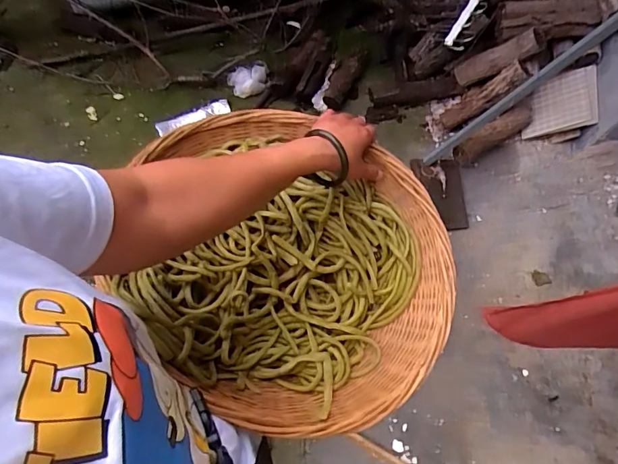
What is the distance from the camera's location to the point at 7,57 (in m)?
2.119

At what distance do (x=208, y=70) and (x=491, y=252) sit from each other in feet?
4.746

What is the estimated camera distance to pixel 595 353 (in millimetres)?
1453

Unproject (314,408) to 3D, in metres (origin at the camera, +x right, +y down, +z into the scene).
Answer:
(0.006, 0.204, 0.516)

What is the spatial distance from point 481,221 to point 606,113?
59.3cm

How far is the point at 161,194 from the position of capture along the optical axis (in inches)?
15.52

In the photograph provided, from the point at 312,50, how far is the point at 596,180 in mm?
1276

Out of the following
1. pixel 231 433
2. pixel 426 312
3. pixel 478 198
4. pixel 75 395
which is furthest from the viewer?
pixel 478 198

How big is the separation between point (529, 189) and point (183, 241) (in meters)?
1.614

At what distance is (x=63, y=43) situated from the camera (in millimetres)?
2227

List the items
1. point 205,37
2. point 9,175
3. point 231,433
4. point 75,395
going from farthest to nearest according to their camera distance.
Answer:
1. point 205,37
2. point 231,433
3. point 9,175
4. point 75,395

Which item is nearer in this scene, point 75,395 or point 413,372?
point 75,395

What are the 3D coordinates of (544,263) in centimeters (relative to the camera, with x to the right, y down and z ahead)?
(82.2, 10.9, 155.5)

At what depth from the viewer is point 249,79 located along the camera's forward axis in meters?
1.947

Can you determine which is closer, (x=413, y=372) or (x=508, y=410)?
(x=413, y=372)

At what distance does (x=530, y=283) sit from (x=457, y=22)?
3.421 ft

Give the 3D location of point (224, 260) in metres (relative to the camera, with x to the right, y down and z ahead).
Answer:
(-0.115, 0.039, 0.605)

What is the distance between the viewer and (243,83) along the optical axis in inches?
76.95

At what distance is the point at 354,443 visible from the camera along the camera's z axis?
1332 mm

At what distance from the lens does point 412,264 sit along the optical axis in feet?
1.999

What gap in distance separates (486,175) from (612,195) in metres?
0.457

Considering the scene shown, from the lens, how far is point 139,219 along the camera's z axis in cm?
38.5

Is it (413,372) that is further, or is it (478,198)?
(478,198)
